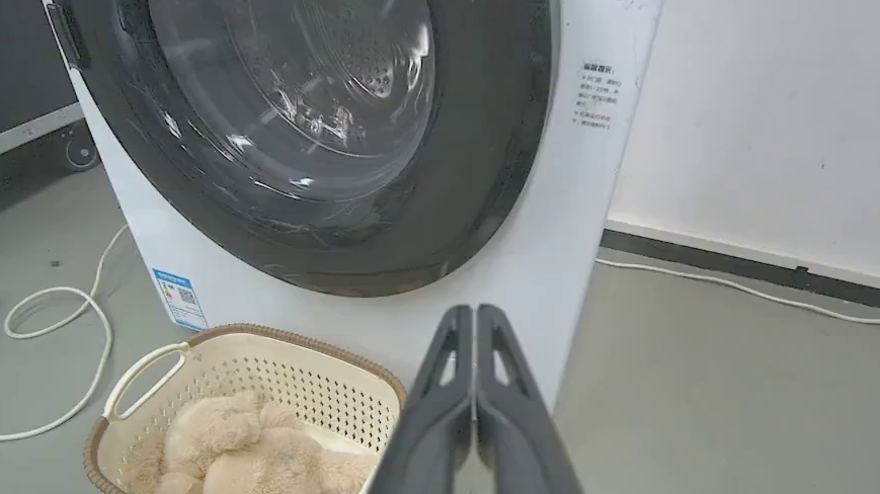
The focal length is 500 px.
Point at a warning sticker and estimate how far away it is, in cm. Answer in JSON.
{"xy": [597, 81], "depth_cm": 36.9}
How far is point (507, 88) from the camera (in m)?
0.36
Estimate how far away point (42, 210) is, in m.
1.11
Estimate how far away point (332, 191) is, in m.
0.54
